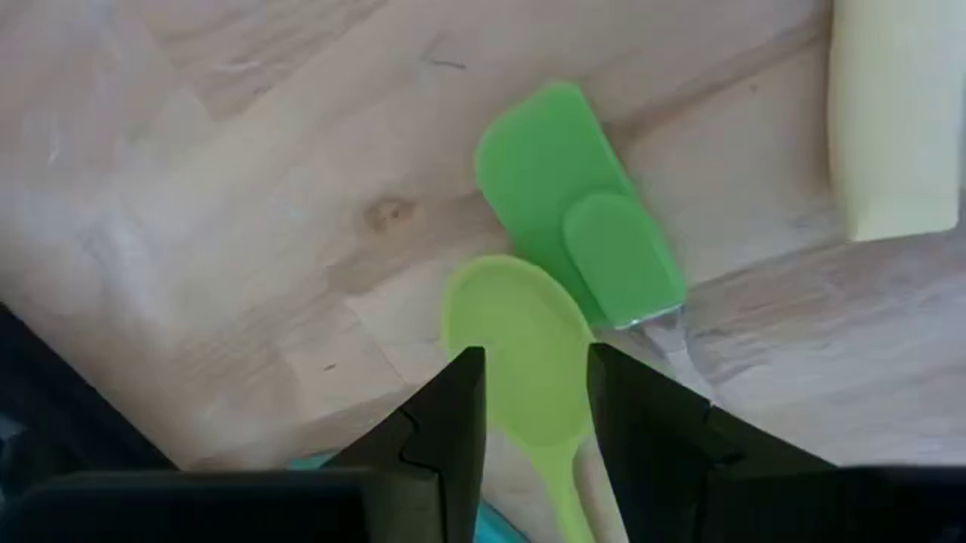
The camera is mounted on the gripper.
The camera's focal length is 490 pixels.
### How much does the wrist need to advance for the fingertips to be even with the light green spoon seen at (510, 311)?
3.1 centimeters.

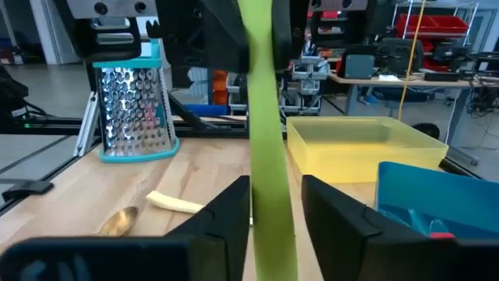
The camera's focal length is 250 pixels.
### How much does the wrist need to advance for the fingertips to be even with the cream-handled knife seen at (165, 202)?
21.1 centimeters.

